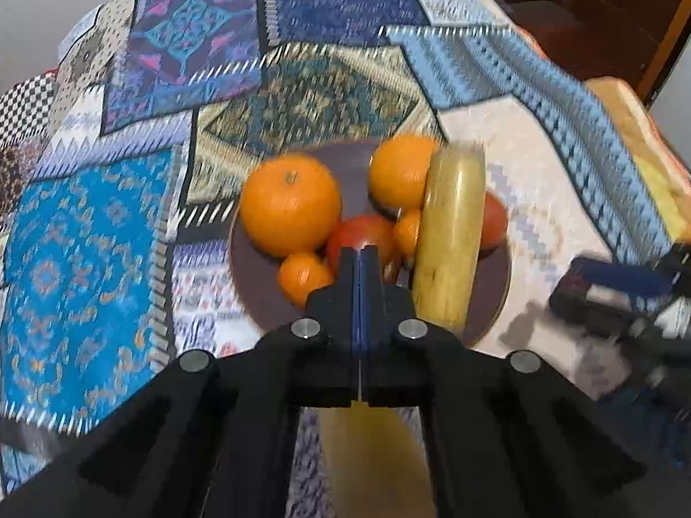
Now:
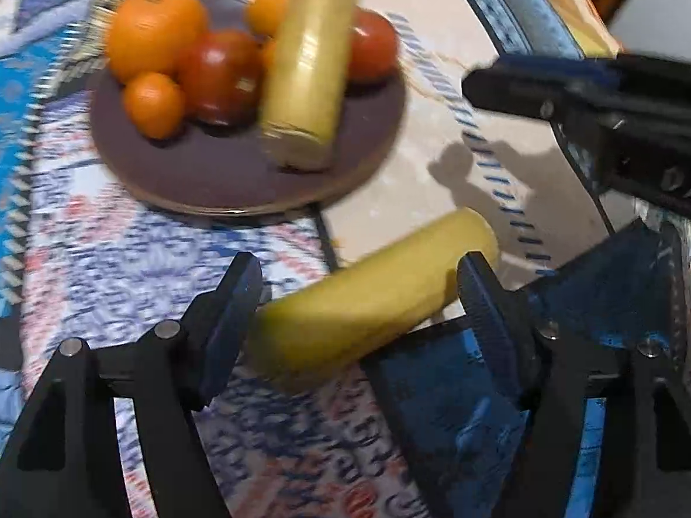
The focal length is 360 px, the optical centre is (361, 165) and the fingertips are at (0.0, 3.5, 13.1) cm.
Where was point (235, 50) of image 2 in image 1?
[381, 243]
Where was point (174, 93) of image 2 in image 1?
[326, 275]
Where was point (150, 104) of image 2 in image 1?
[304, 284]
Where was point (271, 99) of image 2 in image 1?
[424, 299]
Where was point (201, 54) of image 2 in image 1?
[351, 244]
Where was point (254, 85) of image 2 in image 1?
[395, 268]
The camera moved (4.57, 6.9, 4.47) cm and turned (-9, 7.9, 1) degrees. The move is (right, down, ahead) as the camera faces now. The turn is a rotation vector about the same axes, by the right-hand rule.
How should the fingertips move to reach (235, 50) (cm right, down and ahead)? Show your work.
In image 1: (381, 243)
Lens distortion: too large to triangulate
Depth by eye ≈ 16.5 cm
Right of the camera ≈ -6.2 cm
Down from the camera ≈ -5.7 cm
From the fingertips = (right, down, depth) - fingertips = (-6.2, -5.7, 16.5) - (0.0, 3.5, 13.1) = (-6.2, -9.2, 3.4) cm
Between the fingers? no
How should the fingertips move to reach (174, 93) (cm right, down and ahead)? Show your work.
In image 1: (326, 275)
Lens distortion: too large to triangulate
Depth by eye ≈ 16.0 cm
Right of the camera ≈ -9.3 cm
Down from the camera ≈ -3.6 cm
From the fingertips = (right, down, depth) - fingertips = (-9.3, -3.6, 16.0) - (0.0, 3.5, 13.1) = (-9.3, -7.1, 2.9) cm
Between the fingers? no
